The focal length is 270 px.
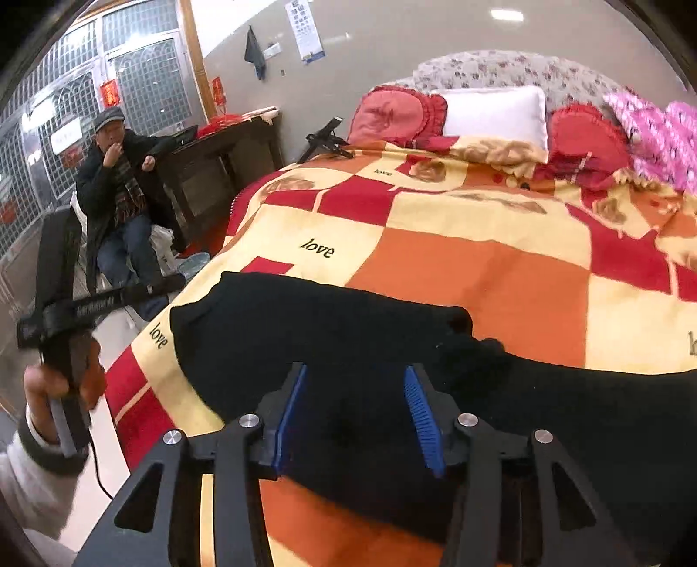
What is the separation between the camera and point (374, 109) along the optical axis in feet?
2.58

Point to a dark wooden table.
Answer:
[227, 148]

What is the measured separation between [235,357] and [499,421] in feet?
0.65

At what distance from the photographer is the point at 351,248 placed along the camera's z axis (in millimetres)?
327

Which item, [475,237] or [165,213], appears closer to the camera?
[475,237]

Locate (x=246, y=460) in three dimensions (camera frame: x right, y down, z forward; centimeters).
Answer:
(-2.9, 4.3, 5.8)

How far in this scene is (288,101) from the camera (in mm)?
1402

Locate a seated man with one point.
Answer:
[118, 201]

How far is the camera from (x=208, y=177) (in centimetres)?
205.4

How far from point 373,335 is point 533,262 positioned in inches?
6.93

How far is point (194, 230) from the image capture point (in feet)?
4.69

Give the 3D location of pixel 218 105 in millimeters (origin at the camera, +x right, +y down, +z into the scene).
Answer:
(-1209, -1734, 1705)

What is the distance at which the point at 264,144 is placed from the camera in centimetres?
169.3

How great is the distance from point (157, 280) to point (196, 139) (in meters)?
1.70

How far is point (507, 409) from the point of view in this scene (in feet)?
0.43

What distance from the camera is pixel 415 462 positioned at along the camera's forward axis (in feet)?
0.40

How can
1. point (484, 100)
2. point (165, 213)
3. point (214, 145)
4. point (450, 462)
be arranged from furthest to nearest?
point (214, 145), point (165, 213), point (484, 100), point (450, 462)

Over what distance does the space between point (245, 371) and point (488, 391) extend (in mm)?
174
